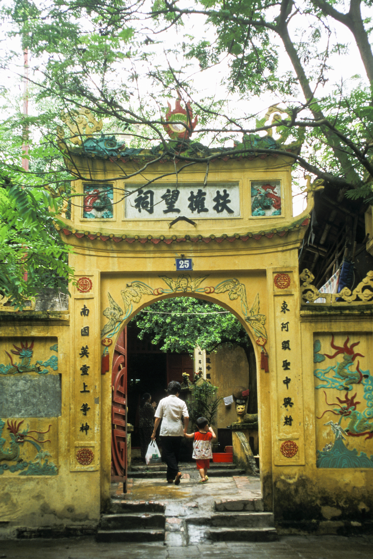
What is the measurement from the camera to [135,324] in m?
16.0

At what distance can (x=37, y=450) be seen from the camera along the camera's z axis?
22.2 ft

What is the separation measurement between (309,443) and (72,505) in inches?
127

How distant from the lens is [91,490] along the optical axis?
21.8 feet

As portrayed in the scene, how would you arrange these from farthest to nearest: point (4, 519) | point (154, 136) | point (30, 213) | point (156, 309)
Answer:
point (156, 309) → point (154, 136) → point (4, 519) → point (30, 213)

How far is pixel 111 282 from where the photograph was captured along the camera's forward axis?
24.0ft

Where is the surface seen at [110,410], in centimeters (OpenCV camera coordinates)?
(-106, 183, 705)

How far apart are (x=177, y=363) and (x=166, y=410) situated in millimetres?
8730

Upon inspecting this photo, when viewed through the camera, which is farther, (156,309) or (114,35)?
(156,309)

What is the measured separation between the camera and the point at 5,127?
627cm

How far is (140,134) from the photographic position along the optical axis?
10656 mm

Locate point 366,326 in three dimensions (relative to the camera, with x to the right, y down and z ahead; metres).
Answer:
(2.50, 0.66, 6.99)

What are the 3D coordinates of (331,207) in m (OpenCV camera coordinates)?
(2.59, -1.28, 8.99)

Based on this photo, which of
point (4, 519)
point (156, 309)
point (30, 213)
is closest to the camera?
point (30, 213)

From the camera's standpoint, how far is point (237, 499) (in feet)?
22.5

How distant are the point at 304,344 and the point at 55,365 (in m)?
3.45

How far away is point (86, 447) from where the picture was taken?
675cm

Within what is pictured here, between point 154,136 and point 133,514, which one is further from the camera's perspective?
point 154,136

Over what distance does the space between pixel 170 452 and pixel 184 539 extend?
2.05 meters

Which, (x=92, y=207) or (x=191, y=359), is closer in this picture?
(x=92, y=207)

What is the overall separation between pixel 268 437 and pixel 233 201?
342 cm

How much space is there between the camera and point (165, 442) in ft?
26.5

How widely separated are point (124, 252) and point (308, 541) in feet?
14.6
